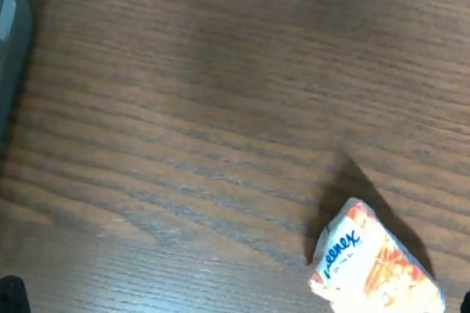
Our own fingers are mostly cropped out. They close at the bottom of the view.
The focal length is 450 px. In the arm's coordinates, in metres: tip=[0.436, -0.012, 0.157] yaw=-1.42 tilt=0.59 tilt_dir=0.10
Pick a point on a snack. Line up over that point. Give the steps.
Snack: at (377, 287)
Going straight down, the gripper lands at: (231, 239)
Gap right in the image ~ 0.070 m
Gap up in the image ~ -0.019 m
Image right, in the arm's axes = (cos(yaw), sin(yaw)) = (cos(-1.42), sin(-1.42)) = (0.150, -0.989)
Image up, in the arm's axes = (-sin(yaw), cos(yaw)) = (0.989, 0.150)
Move = gap right * image right + gap up * image up = 0.070 * (0.150, -0.989) + (-0.019) * (0.989, 0.150) = (-0.008, -0.072) m
Goal = tip + move = (0.436, -0.012) + (-0.008, -0.072) = (0.428, -0.084) m
Length of the move = sqrt((-0.008)**2 + (-0.072)**2) = 0.072 m
Already lined up (within 0.02 m)? 0.072 >= 0.02, so no
